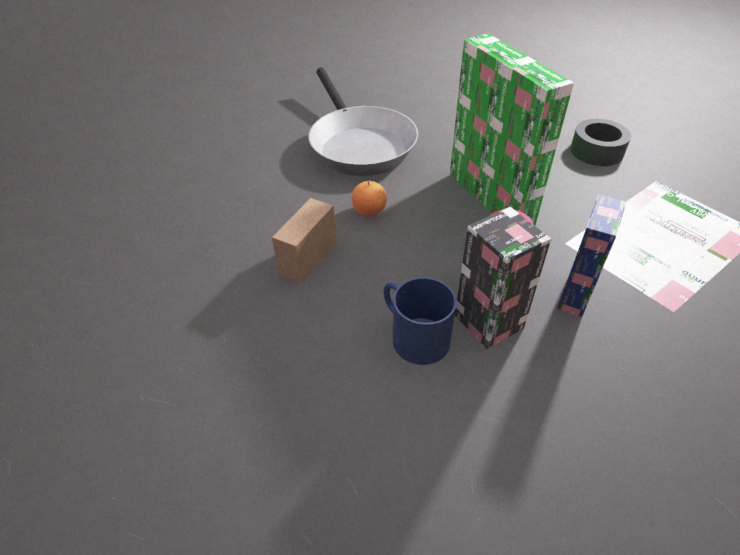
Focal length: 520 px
- depth of the box near <499, 275>: 68.4 cm
- depth reading for the surface at <492, 343>: 79.0 cm
- deeper of the pan near <361, 136> and the surface at <165, 368>: the pan near <361, 136>
- which farther the surface at <725, 94> vs the surface at <295, 259>: the surface at <725, 94>
- the surface at <465, 145> z distance from camera: 101.4 cm
- depth to the surface at <654, 212>: 100.6 cm
